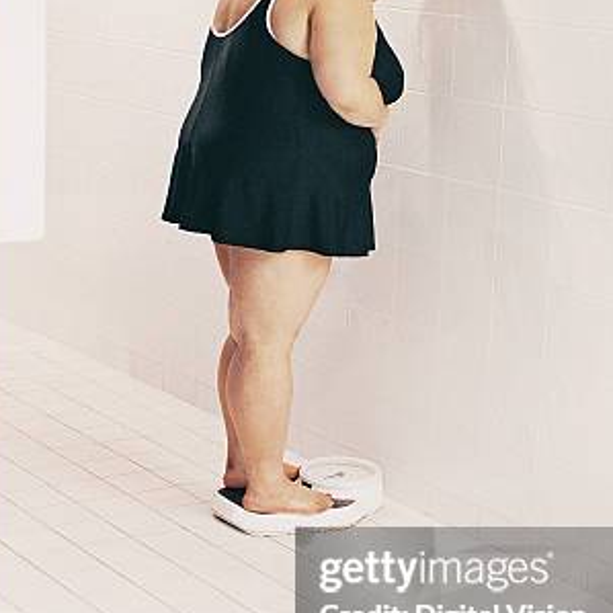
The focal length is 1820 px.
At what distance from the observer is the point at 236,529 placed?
4.67 meters

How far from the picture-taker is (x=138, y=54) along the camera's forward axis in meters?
5.85

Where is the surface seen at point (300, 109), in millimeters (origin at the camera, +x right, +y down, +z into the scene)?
(-16, -476, 4434)

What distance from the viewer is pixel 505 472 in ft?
14.9

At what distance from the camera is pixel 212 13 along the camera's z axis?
547 cm

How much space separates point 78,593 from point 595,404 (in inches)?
50.0

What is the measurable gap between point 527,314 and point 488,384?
242 mm

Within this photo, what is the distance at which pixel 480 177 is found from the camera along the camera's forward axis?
4521mm

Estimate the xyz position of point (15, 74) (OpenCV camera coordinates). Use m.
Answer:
(-0.41, -0.33, 2.55)

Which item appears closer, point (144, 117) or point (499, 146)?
point (499, 146)

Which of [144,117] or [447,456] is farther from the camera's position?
[144,117]

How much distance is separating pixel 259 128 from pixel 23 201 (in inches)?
73.2

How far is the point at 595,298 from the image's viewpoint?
13.8ft

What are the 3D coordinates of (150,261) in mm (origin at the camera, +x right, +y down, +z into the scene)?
(-509, -148, 5939)

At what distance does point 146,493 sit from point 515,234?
1250 millimetres

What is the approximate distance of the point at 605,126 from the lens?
13.6ft

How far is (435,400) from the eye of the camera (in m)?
4.76

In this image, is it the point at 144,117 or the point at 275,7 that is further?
the point at 144,117

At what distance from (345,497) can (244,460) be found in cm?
28

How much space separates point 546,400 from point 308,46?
40.3 inches

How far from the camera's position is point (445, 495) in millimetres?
4754
